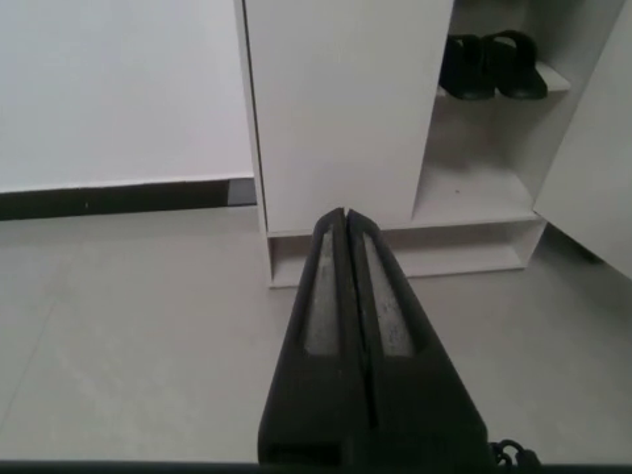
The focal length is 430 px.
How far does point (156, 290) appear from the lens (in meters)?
0.72

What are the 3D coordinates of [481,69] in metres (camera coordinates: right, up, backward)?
(0.229, 0.233, -0.604)

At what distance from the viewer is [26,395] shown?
0.58 m

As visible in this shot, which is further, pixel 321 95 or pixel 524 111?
pixel 524 111

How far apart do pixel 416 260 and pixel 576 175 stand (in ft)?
0.86

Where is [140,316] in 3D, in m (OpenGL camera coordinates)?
(-0.278, -0.126, -0.676)

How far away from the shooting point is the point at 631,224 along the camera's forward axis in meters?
0.53

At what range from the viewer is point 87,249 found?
0.78m

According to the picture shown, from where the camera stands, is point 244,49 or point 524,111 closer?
point 244,49

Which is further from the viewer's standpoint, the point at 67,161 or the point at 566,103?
the point at 67,161

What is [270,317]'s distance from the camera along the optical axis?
678mm

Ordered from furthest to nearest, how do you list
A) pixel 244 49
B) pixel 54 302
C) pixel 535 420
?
1. pixel 54 302
2. pixel 535 420
3. pixel 244 49

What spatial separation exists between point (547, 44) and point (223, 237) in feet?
1.98

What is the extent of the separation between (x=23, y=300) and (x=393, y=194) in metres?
0.62

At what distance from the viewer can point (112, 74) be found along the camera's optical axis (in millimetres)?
677

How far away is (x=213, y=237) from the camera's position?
80.0 centimetres

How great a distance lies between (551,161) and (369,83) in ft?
1.05

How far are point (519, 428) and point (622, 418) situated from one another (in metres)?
0.14

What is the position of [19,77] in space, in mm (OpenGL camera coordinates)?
(-462, 249, -664)

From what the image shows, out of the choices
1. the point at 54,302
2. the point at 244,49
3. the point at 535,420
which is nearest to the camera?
the point at 244,49

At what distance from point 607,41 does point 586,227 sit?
0.23 meters

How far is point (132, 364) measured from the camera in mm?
616

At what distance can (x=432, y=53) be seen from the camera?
0.47 meters
